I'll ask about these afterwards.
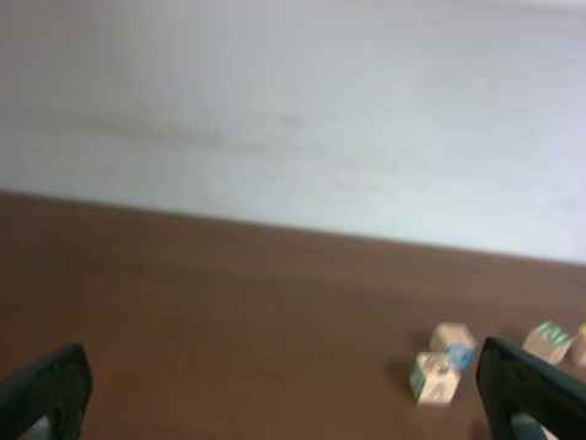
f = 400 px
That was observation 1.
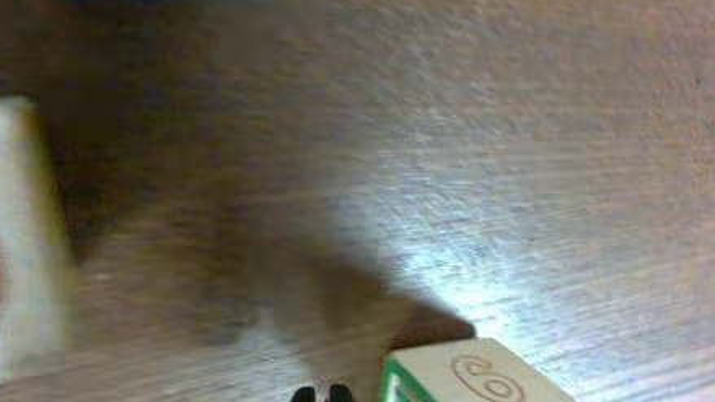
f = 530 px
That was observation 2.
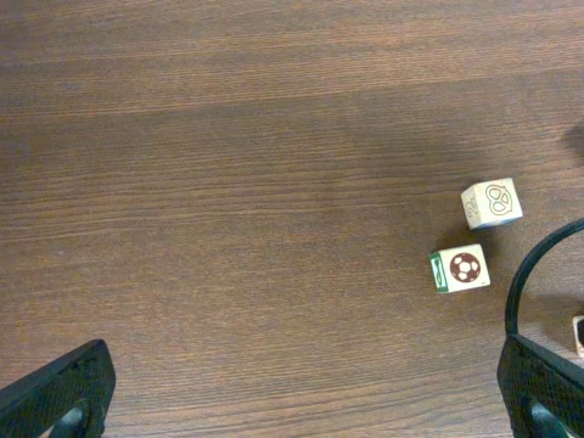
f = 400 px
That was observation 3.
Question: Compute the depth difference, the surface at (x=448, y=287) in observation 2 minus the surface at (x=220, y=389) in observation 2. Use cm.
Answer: 2

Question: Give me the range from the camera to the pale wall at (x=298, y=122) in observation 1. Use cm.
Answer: 59

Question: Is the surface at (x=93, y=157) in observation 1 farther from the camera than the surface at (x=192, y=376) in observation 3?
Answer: Yes.

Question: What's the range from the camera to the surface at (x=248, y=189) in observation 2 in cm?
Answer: 10

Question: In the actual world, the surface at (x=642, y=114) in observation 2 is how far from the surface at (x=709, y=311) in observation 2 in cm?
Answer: 9

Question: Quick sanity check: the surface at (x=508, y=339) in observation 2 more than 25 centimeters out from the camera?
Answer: No.

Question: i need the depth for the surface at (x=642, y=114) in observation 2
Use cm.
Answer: 14

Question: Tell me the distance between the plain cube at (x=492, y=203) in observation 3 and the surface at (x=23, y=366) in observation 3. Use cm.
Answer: 38

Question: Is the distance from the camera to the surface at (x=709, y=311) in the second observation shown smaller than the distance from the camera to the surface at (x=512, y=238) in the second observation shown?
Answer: No.

